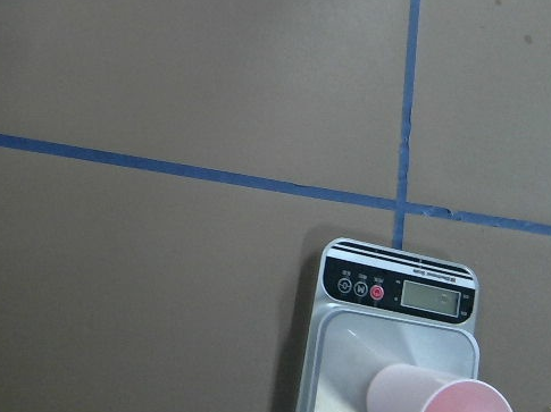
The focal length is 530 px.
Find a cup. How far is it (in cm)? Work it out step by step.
Location: (408, 397)
Edges: (367, 396), (502, 396)
Span in the image = 502 - 367 = 135 px
Real span ≈ 9.7 cm
Distance from the camera = focal length · real span / span in the image = 530 · 9.7 / 135 = 38.1 cm
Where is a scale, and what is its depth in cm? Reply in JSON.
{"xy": [390, 307], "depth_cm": 44.6}
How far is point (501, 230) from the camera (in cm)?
49.1
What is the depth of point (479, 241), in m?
0.486
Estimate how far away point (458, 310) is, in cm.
45.7
